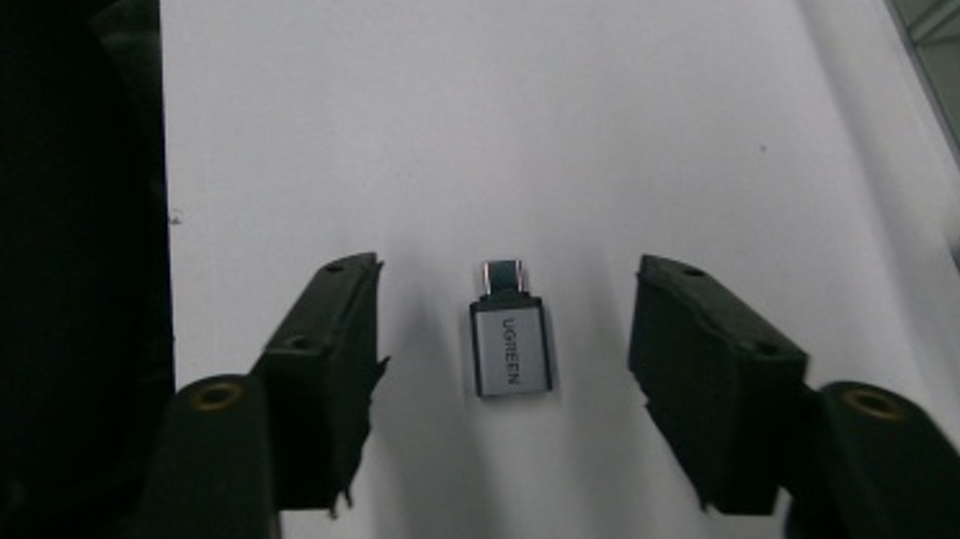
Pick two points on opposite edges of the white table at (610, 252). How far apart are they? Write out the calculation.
Actual size ≈ 16.5 cm
Endpoints: (171, 252), (948, 252)
Size in the image = 948 - 171 = 777 px
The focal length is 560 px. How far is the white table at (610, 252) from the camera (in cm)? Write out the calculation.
Distance from the camera = focal length · actual size / size in the image = 560 · 16.5 / 777 = 11.9 cm
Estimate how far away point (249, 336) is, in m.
0.117
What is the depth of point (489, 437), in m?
0.111
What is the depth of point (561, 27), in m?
0.133
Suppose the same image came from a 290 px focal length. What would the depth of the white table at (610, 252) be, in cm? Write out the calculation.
Distance from the camera = focal length · actual size / size in the image = 290 · 16.5 / 777 = 6.2 cm
